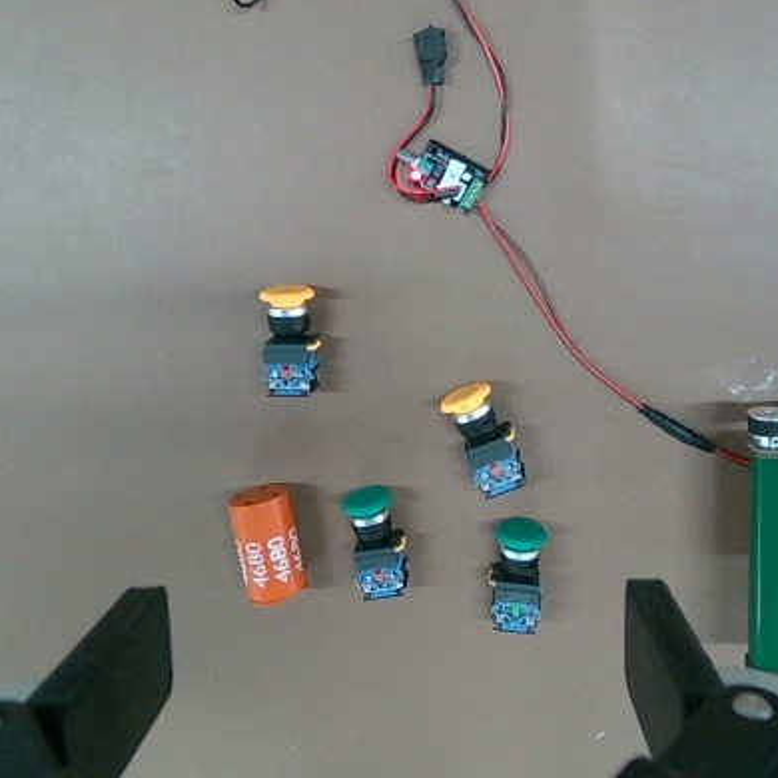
axial distance tip to the orange cylinder at pixel (x=260, y=513): 15.4 inches
tool tip to the yellow-capped button at pixel (x=469, y=397) along axis: 15.1 inches
TCP lateral offset to the yellow-capped button at pixel (x=469, y=397): 0.9 inches right
